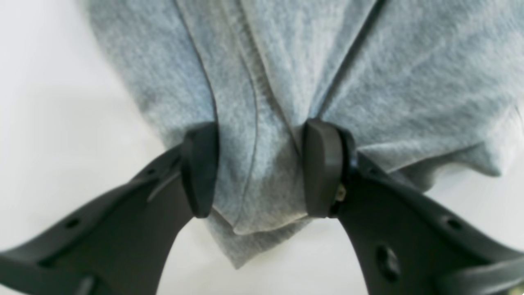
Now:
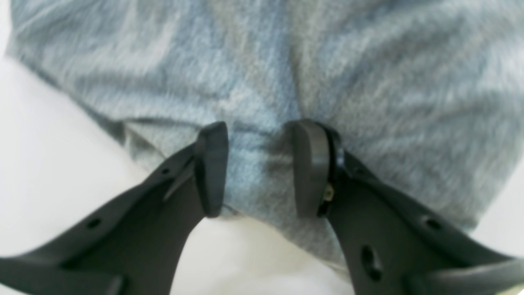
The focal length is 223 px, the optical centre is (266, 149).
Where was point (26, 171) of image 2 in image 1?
[27, 127]
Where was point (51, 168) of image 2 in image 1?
[58, 126]
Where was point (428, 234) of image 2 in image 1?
on the gripper
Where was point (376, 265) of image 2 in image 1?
on the gripper
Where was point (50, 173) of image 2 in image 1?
[56, 132]
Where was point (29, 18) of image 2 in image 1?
out of view
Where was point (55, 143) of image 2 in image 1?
[63, 98]
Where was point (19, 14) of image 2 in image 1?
out of view
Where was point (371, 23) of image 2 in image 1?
out of view
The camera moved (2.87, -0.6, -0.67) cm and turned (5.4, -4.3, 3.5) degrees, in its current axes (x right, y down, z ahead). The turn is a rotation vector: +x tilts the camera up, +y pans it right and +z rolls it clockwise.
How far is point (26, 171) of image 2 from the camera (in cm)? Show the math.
Same point in image 1: (27, 127)
Lens distortion: small
With the camera's turn undone = (27, 127) rotated by (-5.4, 4.3, -3.5) degrees = (60, 162)
Disparity in x = 60 - 26 = 34 px
Pixels from centre = 60 - 266 = -206 px
Depth = (focal length * move right - pixels from centre * move ahead) / disparity = (223 * 2.87 - (-206) * (-0.67)) / 34 = (640.01 - 138.02) / 34 = 501.99 / 34 = 14.8 cm
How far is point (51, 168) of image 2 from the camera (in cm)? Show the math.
Same point in image 1: (58, 126)
Lens distortion: small
With the camera's turn undone = (58, 126) rotated by (-5.4, 4.3, -3.5) degrees = (87, 159)
Disparity in x = 87 - 51 = 36 px
Pixels from centre = 87 - 266 = -179 px
Depth = (focal length * move right - pixels from centre * move ahead) / disparity = (223 * 2.87 - (-179) * (-0.67)) / 36 = (640.01 - 119.93) / 36 = 520.08 / 36 = 14.4 cm
